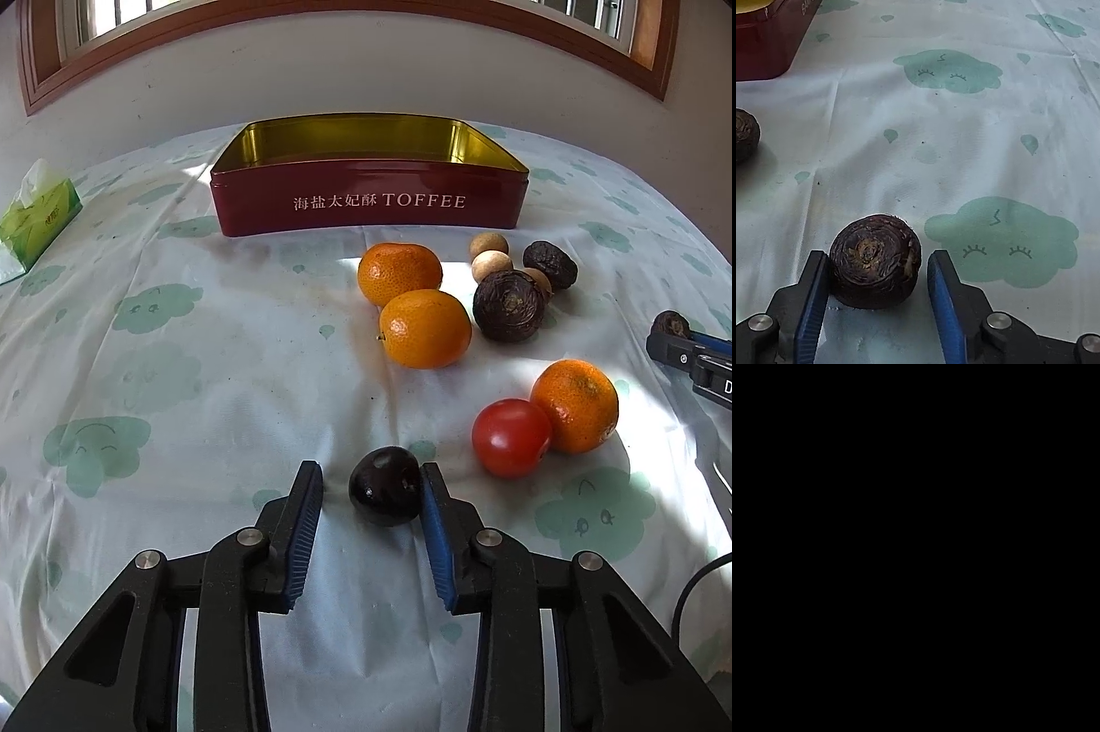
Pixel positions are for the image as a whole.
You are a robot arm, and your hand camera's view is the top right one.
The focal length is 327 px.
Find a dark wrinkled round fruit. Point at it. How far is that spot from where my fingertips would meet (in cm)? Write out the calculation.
Where the fingertips would meet: pixel (880, 267), depth ≈ 12.9 cm
Dark wrinkled round fruit: pixel (875, 261), depth ≈ 10.9 cm
Ahead = object depth - fingertip depth = 10.9 - 12.9 = -2.0 cm
Right of the fingertips ≈ -0.2 cm
Down from the fingertips ≈ -0.8 cm
Total distance = √(ahead² + right² + down²) = √((-2.0)² + (-0.2)² + (-0.8)²) = 2.2 cm
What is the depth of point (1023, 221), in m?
0.139
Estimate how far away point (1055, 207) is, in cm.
14.3
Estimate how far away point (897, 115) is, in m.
0.180
